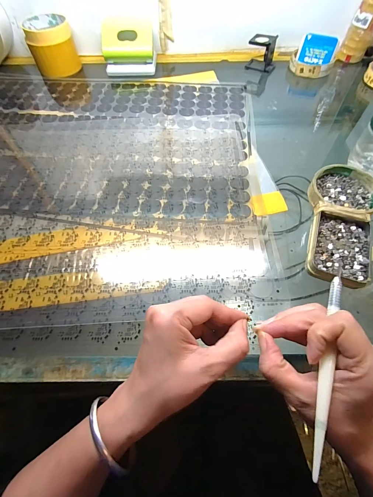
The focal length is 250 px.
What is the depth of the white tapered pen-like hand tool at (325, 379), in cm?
18.1
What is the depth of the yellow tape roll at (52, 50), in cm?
49.6
